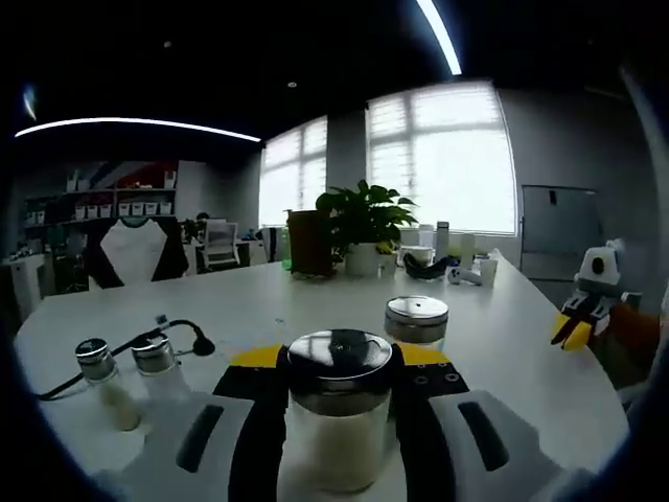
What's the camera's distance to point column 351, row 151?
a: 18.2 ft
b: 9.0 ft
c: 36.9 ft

b

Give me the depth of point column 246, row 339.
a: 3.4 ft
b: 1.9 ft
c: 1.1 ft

c

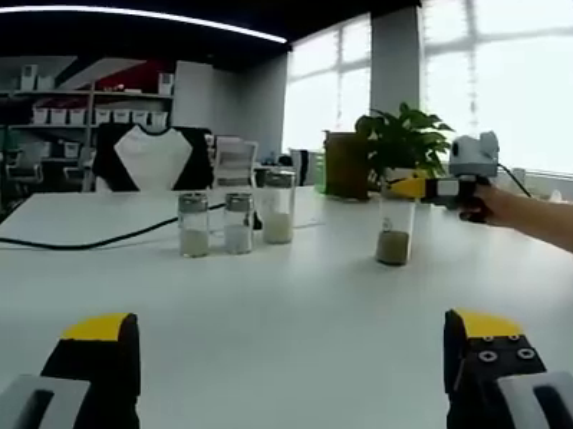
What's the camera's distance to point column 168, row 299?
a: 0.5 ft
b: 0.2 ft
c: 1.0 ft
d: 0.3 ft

c

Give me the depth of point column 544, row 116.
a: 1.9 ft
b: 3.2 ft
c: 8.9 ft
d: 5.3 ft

d

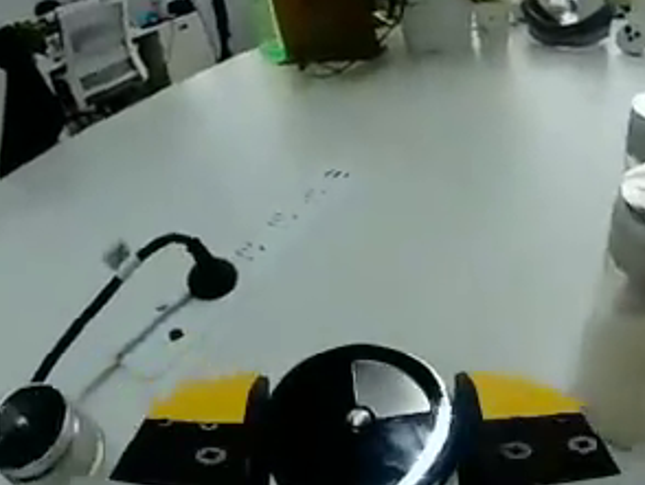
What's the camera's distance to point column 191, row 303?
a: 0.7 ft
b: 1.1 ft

b

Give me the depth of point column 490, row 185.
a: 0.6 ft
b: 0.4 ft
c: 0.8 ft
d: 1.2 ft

d

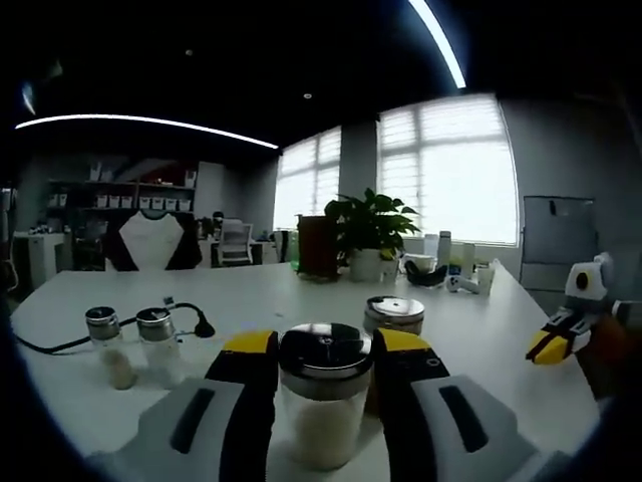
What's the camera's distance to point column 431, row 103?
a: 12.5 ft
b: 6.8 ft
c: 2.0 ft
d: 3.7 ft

b

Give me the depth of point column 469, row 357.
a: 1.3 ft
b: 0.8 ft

b

